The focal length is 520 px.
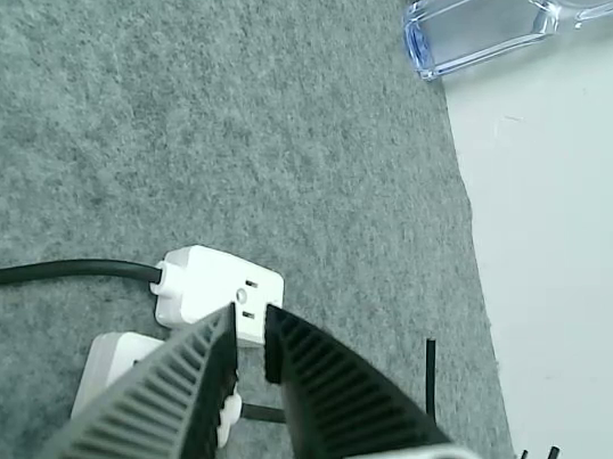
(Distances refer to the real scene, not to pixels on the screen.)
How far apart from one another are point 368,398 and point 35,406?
0.09 m

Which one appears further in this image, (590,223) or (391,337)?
(590,223)

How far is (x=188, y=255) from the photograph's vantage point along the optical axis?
0.480 ft

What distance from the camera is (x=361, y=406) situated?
91 mm

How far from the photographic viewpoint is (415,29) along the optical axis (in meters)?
0.38

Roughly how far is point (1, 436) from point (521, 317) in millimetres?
401

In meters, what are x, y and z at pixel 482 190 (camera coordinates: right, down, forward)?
(0.144, -0.032, 0.434)

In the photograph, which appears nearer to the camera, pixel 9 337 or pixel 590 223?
pixel 9 337

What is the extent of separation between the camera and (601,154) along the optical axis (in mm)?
392

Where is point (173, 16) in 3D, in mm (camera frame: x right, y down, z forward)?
(-42, -68, 162)

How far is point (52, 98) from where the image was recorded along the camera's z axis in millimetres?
131

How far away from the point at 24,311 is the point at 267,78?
123 millimetres

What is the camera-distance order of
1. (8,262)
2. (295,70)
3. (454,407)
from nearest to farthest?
(8,262)
(295,70)
(454,407)

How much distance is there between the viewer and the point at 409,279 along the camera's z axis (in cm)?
30.3

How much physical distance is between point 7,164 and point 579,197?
1.294ft

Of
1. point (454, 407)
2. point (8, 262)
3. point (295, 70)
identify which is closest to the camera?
point (8, 262)

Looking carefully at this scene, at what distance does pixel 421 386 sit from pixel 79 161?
9.62 inches

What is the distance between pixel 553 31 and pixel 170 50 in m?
0.30

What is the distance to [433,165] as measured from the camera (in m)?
0.34

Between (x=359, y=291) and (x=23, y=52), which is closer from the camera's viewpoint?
(x=23, y=52)

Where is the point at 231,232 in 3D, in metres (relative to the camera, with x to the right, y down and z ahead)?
(-0.027, 0.001, 0.184)

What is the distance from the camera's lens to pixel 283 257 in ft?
0.68

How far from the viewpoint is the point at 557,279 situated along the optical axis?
1.372 feet
